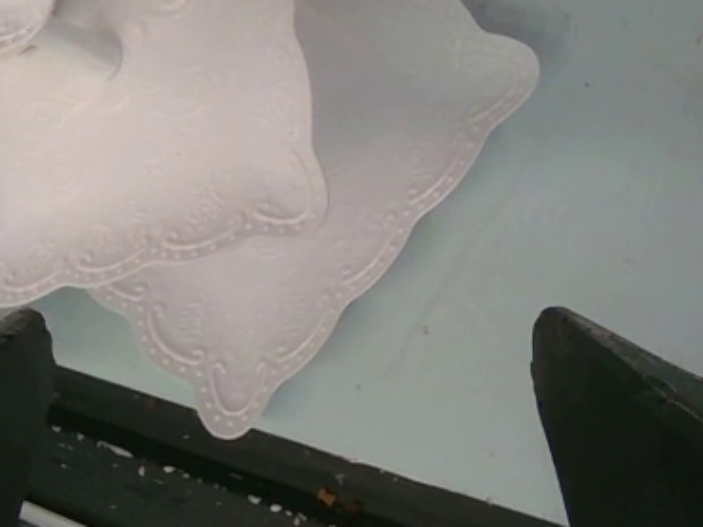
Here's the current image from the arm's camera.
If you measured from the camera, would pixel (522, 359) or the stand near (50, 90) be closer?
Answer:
the stand near (50, 90)
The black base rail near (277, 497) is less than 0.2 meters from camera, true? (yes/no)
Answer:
no
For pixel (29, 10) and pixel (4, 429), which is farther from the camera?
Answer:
pixel (29, 10)
